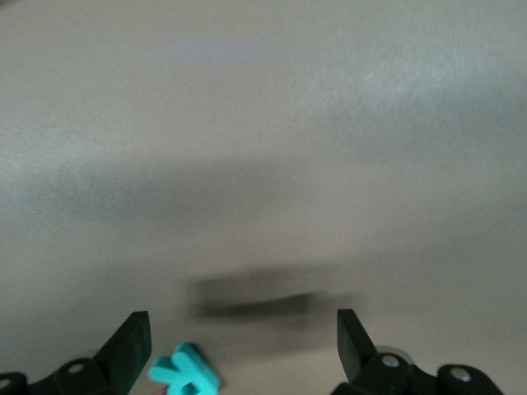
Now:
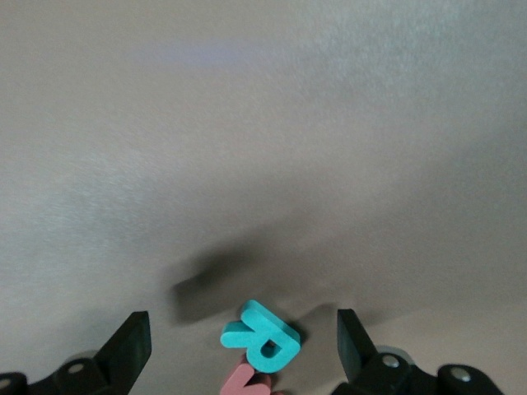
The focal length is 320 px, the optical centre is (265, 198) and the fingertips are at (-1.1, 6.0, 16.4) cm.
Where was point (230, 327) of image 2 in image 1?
[160, 363]
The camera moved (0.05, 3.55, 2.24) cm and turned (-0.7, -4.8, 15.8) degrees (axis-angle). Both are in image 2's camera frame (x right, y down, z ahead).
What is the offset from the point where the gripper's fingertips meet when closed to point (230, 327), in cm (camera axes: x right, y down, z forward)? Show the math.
Match in image 1: (160, 363)
Lens distortion: small
With the camera's turn undone = (160, 363) rotated by (0.7, 4.8, -15.8) degrees = (236, 373)
Parallax in y = 373 - 327 = 46 px
Pixels from centre = 373 - 198 = 175 px
Depth = (focal length * move down - pixels from centre * move ahead) / parallax = (320 * 3.55 - 175 * 2.24) / 46 = (1136 - 392) / 46 = 744 / 46 = 16.2 cm
Right of the camera = (x - centre x) * depth / focal length = (230 - 265) * 16.2 / 320 = -1.8 cm
Down from the camera = (y - centre y) * depth / focal length = (327 - 198) * 16.2 / 320 = 6.5 cm
From the fingertips = (right, down, depth) - fingertips = (-1.8, 6.5, 16.2) - (-1.1, 6.0, 16.4) = (-0.7, 0.5, -0.2) cm
Between the fingers? yes
